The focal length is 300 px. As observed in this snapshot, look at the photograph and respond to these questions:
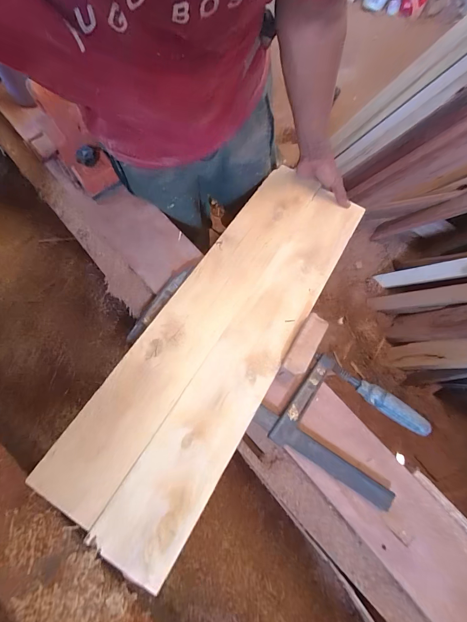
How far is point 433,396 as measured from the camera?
104.6cm

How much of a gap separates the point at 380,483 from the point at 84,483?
1.439 feet

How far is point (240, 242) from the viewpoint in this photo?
58.0cm

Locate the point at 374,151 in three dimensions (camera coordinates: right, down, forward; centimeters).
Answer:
(51.3, -58.1, 109.1)

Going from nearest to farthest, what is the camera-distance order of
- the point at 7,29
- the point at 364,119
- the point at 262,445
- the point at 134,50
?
the point at 7,29, the point at 134,50, the point at 262,445, the point at 364,119

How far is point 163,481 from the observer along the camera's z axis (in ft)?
1.33

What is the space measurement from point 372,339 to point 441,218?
25.17 inches

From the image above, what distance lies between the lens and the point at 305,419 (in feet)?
1.63

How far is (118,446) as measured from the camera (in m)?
0.41

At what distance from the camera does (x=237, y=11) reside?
0.767 feet

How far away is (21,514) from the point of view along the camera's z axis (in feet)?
1.44

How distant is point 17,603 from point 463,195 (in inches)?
70.07

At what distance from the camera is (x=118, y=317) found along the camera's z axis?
2.553ft

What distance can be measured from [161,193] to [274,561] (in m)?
0.86

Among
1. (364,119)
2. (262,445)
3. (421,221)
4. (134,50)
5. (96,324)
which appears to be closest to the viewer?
(134,50)

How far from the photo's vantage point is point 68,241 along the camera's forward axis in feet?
3.02

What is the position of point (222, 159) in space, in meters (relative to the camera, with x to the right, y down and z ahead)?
(-0.023, -0.310, 0.605)

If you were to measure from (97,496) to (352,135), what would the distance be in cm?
134.5

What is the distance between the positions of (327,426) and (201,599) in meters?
0.54

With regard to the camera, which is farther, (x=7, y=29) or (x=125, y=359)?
(x=125, y=359)

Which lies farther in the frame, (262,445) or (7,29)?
(262,445)

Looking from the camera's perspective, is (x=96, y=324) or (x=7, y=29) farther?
(x=96, y=324)

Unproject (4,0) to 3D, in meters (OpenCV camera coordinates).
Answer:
(-0.129, -0.175, 0.163)
